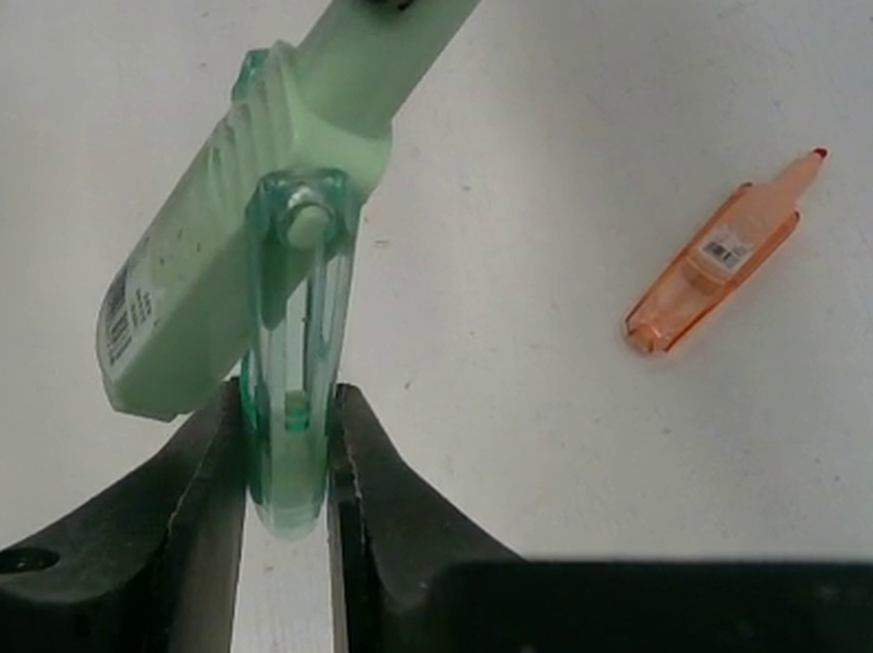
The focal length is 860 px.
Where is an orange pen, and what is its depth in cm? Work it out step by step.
Pixel: (757, 218)
Opposite edges: (705, 225), (753, 273)
Span in the image = √((753 - 705)² + (273 - 225)²) = 68 px
Physical span ≈ 2.6 cm
Depth = focal length · physical span / span in the image = 860 · 2.6 / 68 = 32.9 cm
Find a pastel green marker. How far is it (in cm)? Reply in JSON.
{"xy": [314, 104], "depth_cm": 8.8}
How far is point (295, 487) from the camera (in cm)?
12.7
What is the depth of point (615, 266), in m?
0.352
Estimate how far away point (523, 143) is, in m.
0.384
